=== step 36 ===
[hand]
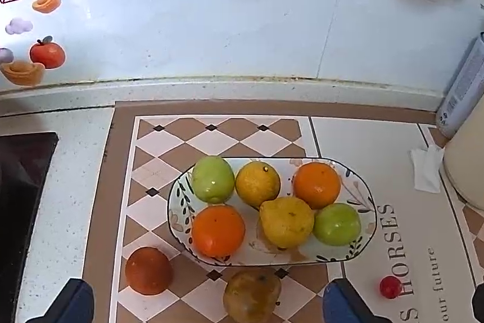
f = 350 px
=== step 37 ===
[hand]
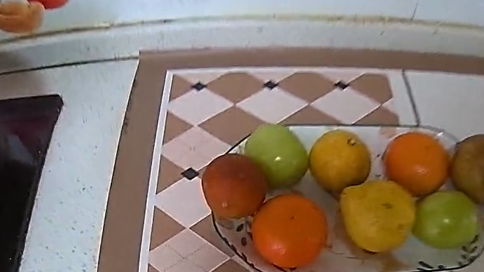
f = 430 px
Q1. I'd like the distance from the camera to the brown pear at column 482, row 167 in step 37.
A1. about 34.1 centimeters

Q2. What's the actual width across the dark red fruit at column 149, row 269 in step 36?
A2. about 5.6 centimeters

